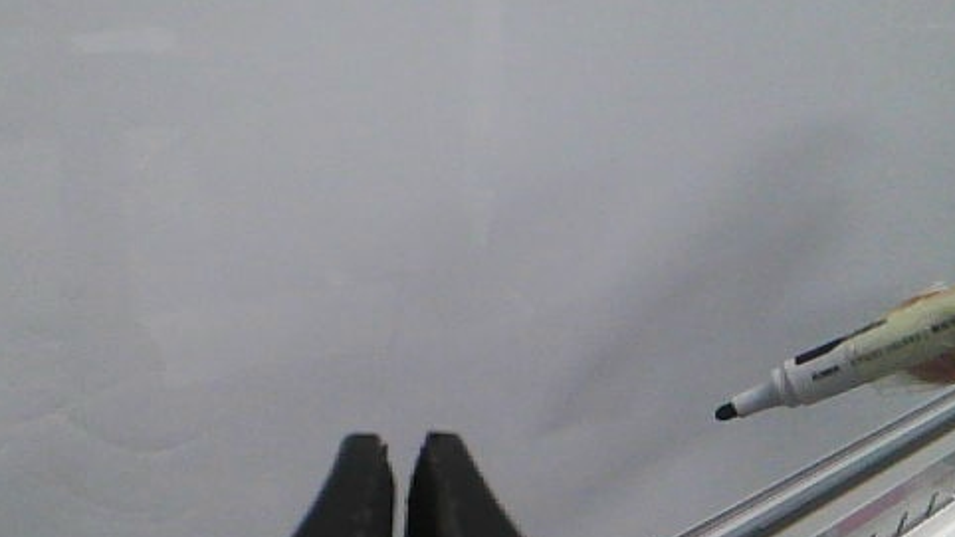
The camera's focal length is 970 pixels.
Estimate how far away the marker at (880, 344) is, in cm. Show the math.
True span ~ 1.7 cm
Edge pixels: (871, 323), (891, 371)
Span in the image = sqrt((891 - 871)**2 + (371 - 323)**2) = 52 px
Distance = focal length * true span / span in the image = 970 * 1.7 / 52 = 31.7 cm
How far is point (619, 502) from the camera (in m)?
0.403
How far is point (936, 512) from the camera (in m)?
0.701
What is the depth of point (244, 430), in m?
0.267
